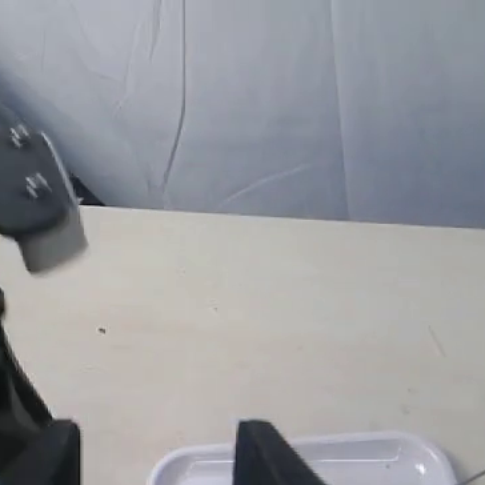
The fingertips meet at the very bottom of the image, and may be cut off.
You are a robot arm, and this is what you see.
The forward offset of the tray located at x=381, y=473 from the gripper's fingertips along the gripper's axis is 25.7 cm.
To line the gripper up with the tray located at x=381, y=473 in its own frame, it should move 14.6 cm right and 18.8 cm down.
